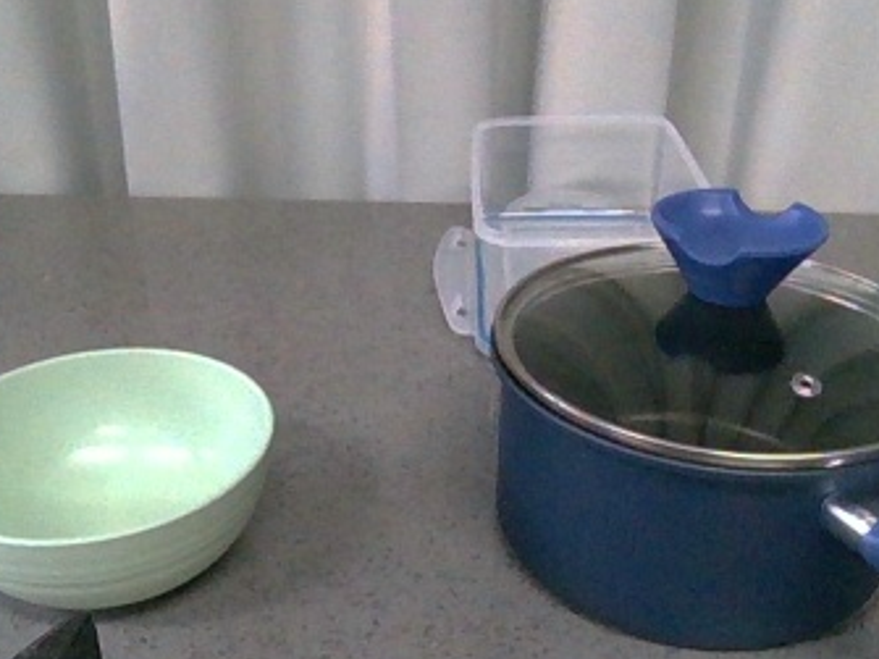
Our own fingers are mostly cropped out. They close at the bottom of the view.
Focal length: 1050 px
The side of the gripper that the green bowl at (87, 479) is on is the left.
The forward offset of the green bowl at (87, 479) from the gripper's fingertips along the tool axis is 11.7 in.
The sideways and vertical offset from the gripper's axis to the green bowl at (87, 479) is 6.1 in left and 7.2 in down.
